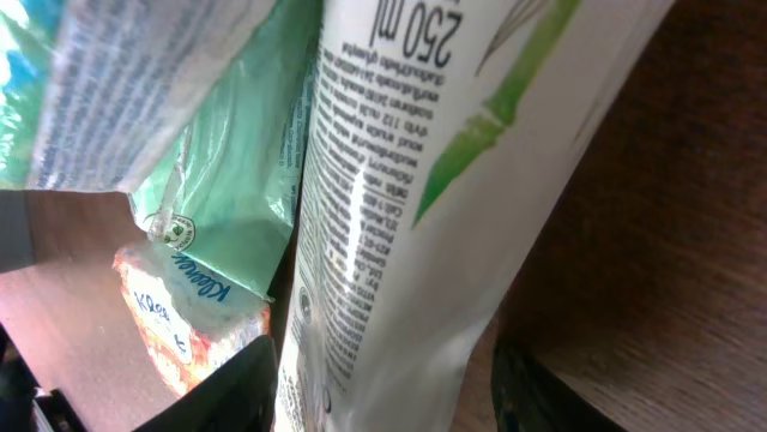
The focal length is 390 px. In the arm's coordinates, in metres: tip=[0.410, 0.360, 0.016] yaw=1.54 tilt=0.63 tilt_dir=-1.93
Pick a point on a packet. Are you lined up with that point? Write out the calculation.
Packet: pixel (467, 85)
Spot straight below the gripper: (379, 357)
Offset right in the image ≈ 0.028 m
Offset up in the image ≈ 0.061 m
Image right, in the arm's axes = (cos(yaw), sin(yaw)) = (cos(1.54), sin(1.54)) = (0.031, 1.000)
Image up, in the arm's axes = (-sin(yaw), cos(yaw)) = (-1.000, 0.031)
Move = offset right * image right + offset up * image up = 0.028 * (0.031, 1.000) + 0.061 * (-1.000, 0.031) = (-0.060, 0.030) m
Goal = tip + move = (0.410, 0.360) + (-0.060, 0.030) = (0.350, 0.390) m
Length of the move = sqrt((-0.060)^2 + 0.030^2) = 0.067 m
Lined up (within 0.02 m)? 0.067 >= 0.02, so no
